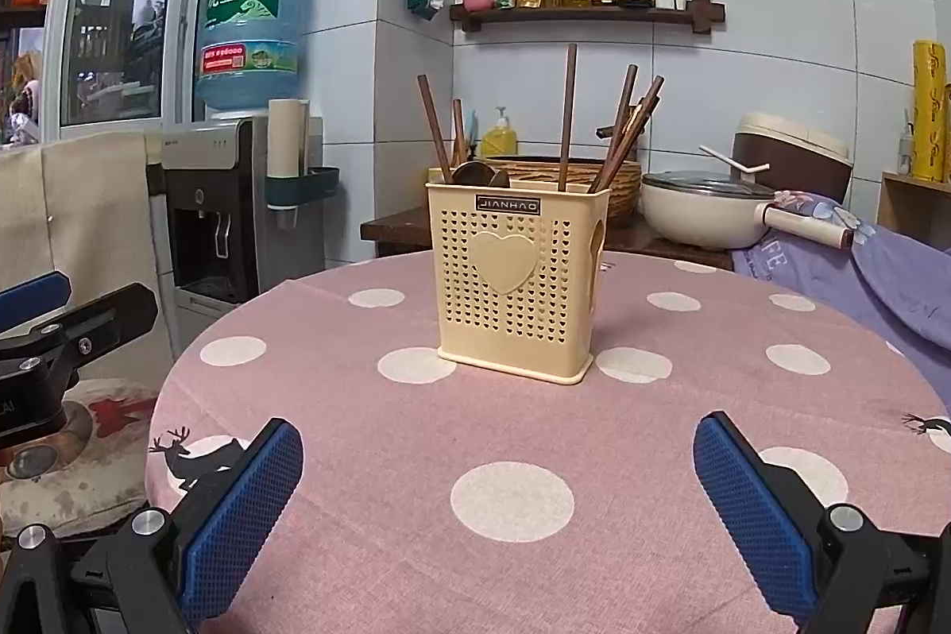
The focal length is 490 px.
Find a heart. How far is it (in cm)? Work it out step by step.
Location: (506, 262)
Edges: (470, 261), (535, 266)
Apparent size = √((535 - 470)² + (266 - 261)²) = 65 px
Actual size ≈ 5.3 cm
Distance from the camera = focal length · actual size / apparent size = 490 · 5.3 / 65 = 40.0 cm
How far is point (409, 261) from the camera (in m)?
0.76
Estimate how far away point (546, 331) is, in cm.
38.7
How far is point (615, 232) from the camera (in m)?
1.02
